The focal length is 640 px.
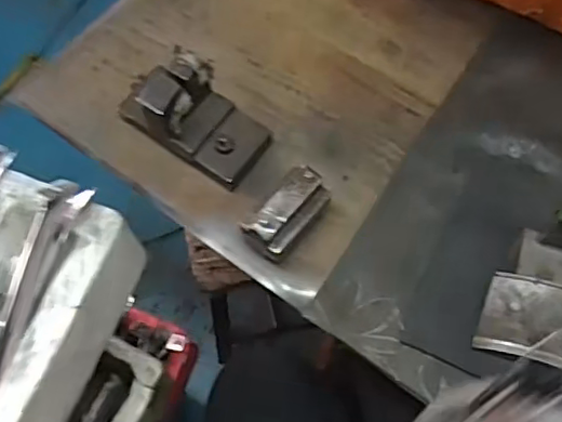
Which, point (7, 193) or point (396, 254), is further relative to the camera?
point (396, 254)

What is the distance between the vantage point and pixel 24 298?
0.420 metres

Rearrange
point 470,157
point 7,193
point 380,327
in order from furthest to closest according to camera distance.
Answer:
point 470,157 > point 380,327 > point 7,193

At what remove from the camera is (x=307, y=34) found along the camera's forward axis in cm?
64.4

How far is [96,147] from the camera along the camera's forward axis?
58.7 centimetres

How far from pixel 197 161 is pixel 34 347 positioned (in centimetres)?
21.4

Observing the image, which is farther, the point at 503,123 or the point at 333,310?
the point at 503,123

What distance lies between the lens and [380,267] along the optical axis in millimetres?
532

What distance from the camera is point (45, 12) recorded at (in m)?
1.661

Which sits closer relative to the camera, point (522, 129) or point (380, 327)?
point (380, 327)

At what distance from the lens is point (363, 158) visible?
0.575 m

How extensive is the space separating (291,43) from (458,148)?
0.197 metres

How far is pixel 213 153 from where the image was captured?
559 mm

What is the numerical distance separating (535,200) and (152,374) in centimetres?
38.8

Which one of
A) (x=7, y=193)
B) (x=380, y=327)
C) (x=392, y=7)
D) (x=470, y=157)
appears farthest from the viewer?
(x=392, y=7)

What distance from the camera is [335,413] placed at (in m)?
0.658

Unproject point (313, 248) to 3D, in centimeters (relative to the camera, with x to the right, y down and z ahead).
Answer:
(2.8, 3.1, 54.2)

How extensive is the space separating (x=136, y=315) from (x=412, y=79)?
0.406m

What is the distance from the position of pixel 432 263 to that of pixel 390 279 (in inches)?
1.56

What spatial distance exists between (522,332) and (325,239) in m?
0.171

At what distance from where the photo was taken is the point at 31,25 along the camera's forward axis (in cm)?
163.0

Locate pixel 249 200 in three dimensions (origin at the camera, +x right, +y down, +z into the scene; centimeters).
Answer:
(-2.8, -0.9, 56.1)

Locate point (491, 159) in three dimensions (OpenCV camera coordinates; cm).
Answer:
(18.5, -4.5, 56.6)
